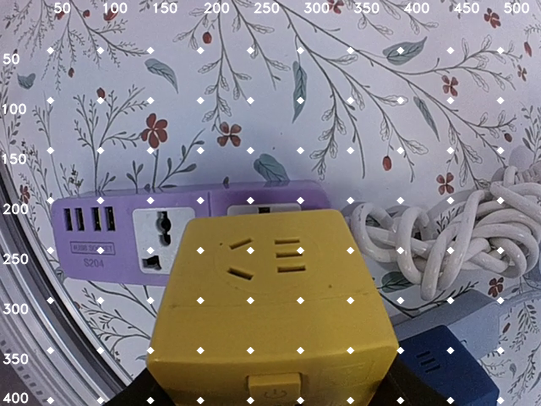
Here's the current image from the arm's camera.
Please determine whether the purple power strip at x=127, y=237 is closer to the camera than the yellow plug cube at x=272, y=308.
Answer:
No.
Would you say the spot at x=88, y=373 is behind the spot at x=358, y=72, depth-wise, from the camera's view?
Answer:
Yes.
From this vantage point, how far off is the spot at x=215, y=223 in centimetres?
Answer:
10.0
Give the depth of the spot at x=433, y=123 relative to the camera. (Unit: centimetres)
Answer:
15.1
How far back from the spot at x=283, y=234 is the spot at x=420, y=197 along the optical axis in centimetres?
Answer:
6.3
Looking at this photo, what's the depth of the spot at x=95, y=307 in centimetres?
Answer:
17.5
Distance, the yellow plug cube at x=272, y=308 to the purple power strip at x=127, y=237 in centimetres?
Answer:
10.2
